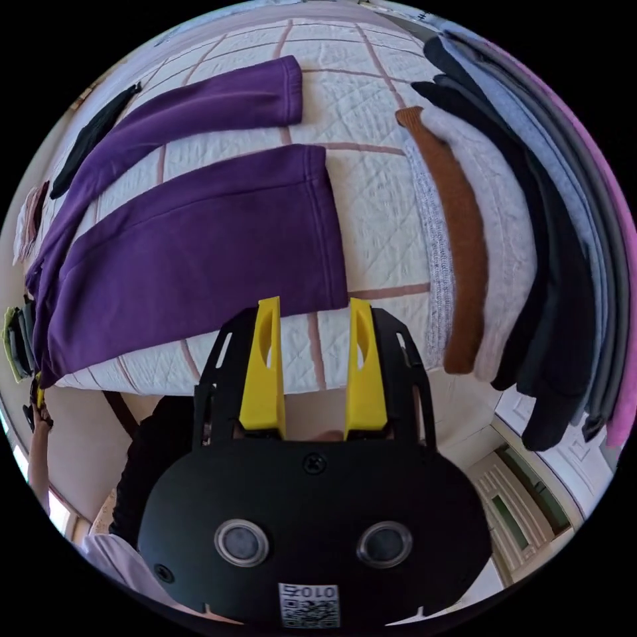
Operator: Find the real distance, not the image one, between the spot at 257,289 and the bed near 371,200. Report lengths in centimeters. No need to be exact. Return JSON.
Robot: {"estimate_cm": 20}
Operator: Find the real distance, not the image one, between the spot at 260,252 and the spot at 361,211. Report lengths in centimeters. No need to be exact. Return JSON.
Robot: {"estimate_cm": 15}
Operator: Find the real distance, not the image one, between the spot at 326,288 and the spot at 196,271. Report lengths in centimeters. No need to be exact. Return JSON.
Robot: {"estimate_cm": 18}
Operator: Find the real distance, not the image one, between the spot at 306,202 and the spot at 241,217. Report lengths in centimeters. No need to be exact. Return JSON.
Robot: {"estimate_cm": 9}
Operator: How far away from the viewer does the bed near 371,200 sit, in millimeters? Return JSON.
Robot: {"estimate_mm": 217}
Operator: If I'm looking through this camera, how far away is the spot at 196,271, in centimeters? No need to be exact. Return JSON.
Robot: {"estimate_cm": 22}
